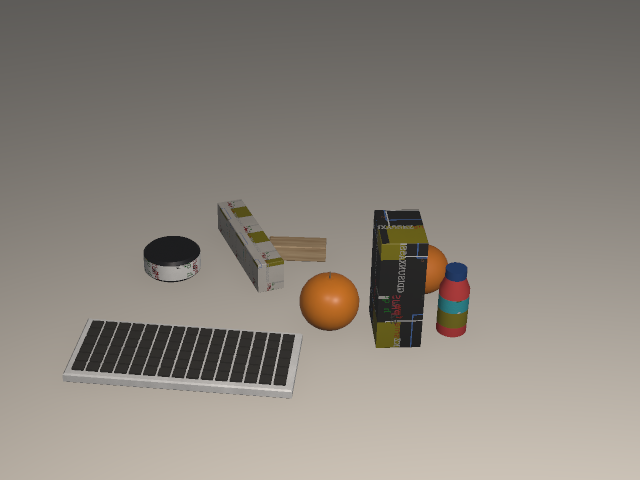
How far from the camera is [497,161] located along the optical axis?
214.1cm

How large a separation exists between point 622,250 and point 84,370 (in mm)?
862

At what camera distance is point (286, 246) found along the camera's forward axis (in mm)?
1822

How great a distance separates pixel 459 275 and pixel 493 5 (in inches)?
54.41

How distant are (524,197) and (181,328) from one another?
68.7cm

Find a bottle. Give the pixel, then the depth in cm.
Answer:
(453, 301), 163.9 cm

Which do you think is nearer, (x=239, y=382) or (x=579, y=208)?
(x=239, y=382)

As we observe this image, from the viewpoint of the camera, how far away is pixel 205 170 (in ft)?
6.84

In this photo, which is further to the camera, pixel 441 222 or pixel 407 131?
pixel 407 131

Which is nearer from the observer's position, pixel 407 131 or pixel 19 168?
pixel 19 168

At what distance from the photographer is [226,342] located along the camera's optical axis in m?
1.62

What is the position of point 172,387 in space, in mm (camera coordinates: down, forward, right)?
(191, 1551, -191)

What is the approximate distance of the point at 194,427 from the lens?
4.892ft

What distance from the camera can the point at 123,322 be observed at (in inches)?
65.11

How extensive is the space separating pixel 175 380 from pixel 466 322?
417 mm

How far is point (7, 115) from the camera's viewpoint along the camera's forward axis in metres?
2.26

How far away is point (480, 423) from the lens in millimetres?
1510

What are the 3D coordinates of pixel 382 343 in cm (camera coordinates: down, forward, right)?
(14.2, 164.0, 8.6)

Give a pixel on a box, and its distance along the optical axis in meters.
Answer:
(251, 246), 1.776 meters
